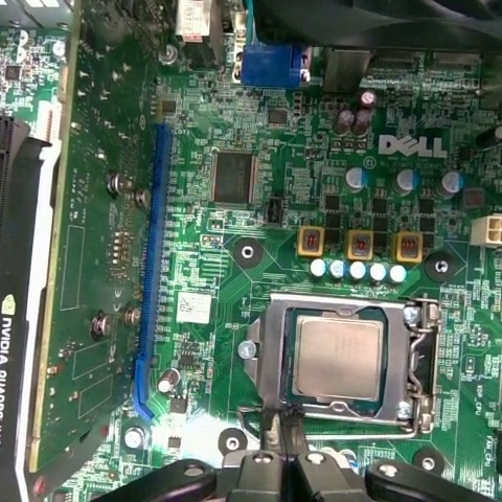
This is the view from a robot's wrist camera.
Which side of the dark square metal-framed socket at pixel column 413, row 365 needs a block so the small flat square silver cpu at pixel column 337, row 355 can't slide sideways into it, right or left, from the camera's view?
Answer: Left
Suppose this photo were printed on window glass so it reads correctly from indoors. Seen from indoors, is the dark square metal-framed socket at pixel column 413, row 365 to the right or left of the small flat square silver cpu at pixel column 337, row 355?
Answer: Right
